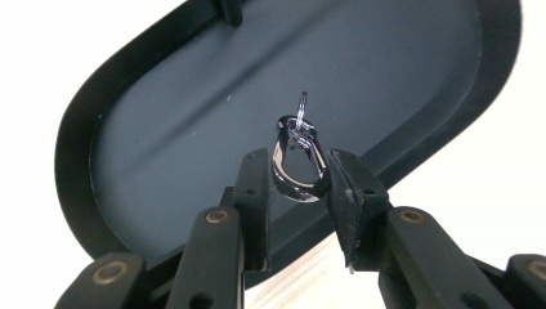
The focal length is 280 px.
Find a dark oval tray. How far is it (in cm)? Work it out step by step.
Position in the image: (401, 63)
Edges: (56, 167), (519, 21)
Size in pixels = sqrt((519 - 56)^2 + (167 - 21)^2) = 485 px
Actual size ≈ 30.1 cm
Distance = focal length * actual size / size in pixels = 280 * 30.1 / 485 = 17.4 cm
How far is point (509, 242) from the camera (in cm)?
19.5
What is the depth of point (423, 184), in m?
0.193
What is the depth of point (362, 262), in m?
0.080
